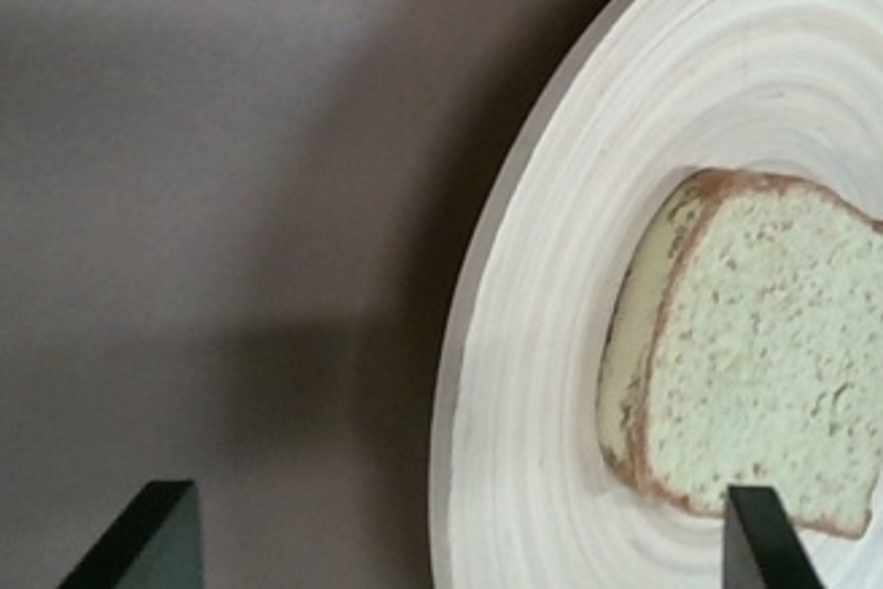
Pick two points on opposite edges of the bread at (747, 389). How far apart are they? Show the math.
True size: about 10.9 cm
Edge pixels: (716, 512), (802, 182)
Size in the image = sqrt((802 - 716)^2 + (512 - 182)^2) = 341 px
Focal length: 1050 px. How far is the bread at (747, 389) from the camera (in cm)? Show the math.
Depth = focal length * true size / size in the image = 1050 * 10.9 / 341 = 33.6 cm
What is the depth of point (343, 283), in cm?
26.7
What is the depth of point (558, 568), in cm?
29.9
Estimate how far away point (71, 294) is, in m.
0.221
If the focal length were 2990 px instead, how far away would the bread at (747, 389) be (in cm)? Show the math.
Depth = focal length * true size / size in the image = 2990 * 10.9 / 341 = 95.6 cm
